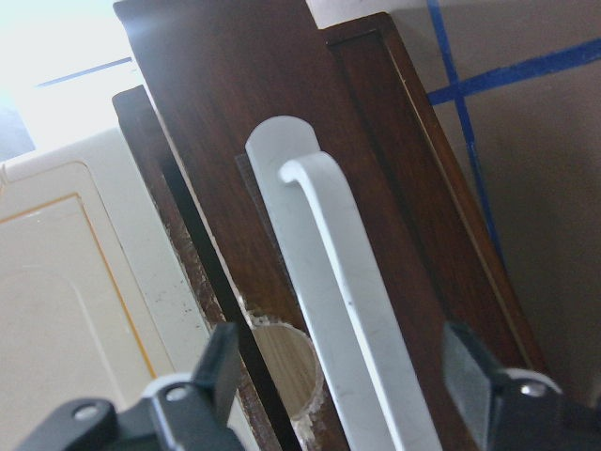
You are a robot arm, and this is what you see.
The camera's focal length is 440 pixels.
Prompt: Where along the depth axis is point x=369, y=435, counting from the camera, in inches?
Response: About 6.4 in.

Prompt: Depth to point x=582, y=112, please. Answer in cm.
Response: About 21.8 cm.

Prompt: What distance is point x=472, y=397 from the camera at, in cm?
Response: About 11.7 cm.

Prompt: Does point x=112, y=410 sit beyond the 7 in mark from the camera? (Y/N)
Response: N.

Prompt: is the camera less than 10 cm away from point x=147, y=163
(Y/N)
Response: N.

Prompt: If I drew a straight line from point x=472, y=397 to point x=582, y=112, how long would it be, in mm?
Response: About 171 mm.

